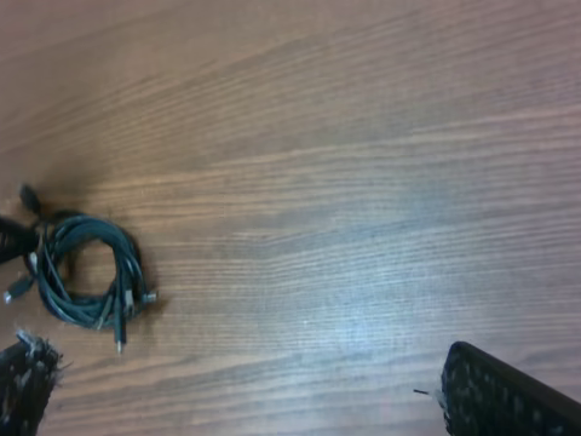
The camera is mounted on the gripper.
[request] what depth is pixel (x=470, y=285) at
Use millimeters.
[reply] 272 millimeters.
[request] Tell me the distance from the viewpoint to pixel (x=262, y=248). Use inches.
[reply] 12.4 inches.
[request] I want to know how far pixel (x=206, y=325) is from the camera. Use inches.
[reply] 12.0 inches.
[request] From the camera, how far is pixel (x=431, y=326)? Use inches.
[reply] 10.6 inches.
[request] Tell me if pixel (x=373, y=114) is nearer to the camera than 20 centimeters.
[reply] No.
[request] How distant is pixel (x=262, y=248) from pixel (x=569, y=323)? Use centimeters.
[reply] 20.5 centimeters.
